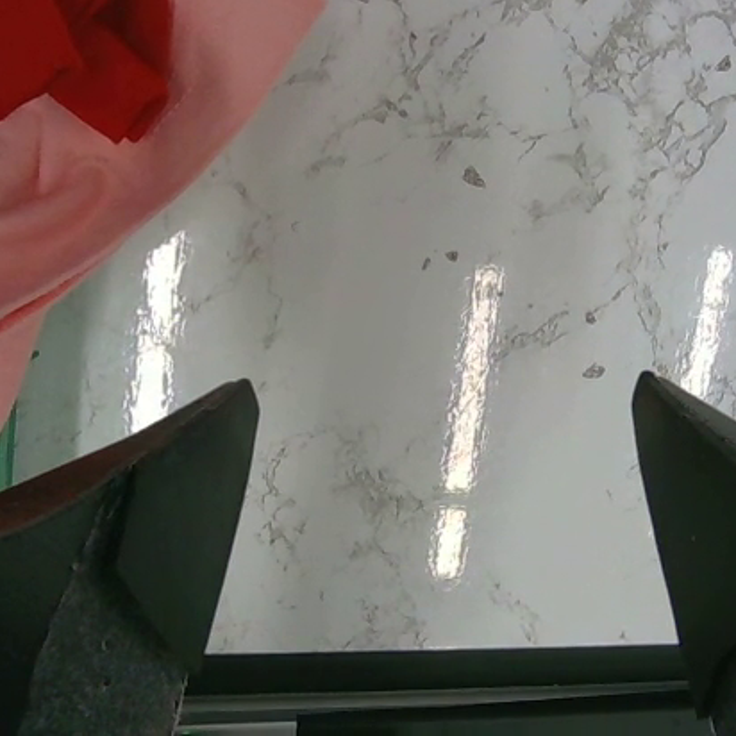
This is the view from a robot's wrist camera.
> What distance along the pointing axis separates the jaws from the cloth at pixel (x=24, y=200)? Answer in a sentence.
Only counting the approach direction, the cloth at pixel (x=24, y=200) is forward of the fingertip plane by 2.4 in.
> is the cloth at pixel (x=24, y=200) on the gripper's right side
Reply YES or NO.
NO
